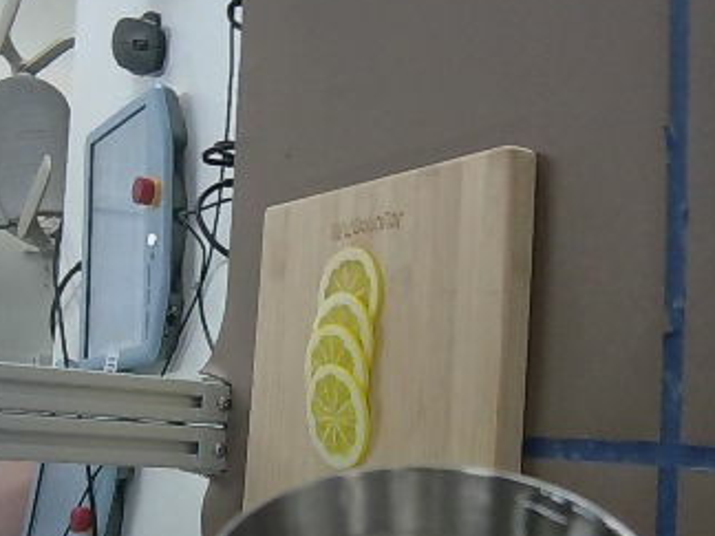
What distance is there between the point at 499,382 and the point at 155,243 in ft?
2.15

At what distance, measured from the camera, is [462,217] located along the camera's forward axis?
525 millimetres

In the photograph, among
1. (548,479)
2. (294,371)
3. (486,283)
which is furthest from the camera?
(294,371)

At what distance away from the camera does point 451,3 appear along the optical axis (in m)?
0.58

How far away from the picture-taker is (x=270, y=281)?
2.233 feet

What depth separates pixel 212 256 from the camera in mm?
1001

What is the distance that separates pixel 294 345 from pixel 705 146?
0.972 ft

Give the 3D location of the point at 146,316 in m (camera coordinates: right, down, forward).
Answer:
(-0.220, 0.051, 1.065)

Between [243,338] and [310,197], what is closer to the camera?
[310,197]

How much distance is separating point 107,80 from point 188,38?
0.23 meters

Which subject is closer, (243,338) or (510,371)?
(510,371)

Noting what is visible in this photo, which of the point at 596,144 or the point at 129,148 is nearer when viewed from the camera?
the point at 596,144

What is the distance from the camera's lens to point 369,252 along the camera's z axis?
58.6 cm

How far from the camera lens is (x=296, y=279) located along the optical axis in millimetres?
650

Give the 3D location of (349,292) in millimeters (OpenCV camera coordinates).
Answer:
(-4, 14, 590)

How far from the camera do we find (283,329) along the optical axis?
655 millimetres

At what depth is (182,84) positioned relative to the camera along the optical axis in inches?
44.65

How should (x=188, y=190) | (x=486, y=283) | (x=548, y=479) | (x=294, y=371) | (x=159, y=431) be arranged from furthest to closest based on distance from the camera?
1. (x=188, y=190)
2. (x=159, y=431)
3. (x=294, y=371)
4. (x=486, y=283)
5. (x=548, y=479)

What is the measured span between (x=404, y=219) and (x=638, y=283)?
15.5cm

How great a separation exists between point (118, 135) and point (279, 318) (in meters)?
0.61

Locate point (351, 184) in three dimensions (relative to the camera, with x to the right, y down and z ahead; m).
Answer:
(-0.004, -0.052, 0.642)

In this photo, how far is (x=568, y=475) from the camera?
0.46 meters

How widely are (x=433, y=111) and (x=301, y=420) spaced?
0.20 meters
